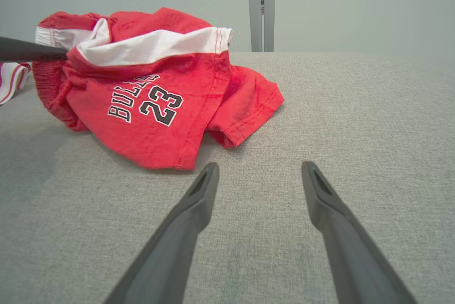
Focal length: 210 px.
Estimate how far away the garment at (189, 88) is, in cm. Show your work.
Physical size ≈ 26.4 cm
Edges: (36, 85), (280, 91)
Size in the image = √((280 - 36)² + (91 - 85)²) = 244 px
Depth = focal length × physical size / size in the image = 210 × 26.4 / 244 = 22.7 cm
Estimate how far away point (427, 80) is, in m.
0.303
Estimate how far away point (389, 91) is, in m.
0.275
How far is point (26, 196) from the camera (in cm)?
18.8
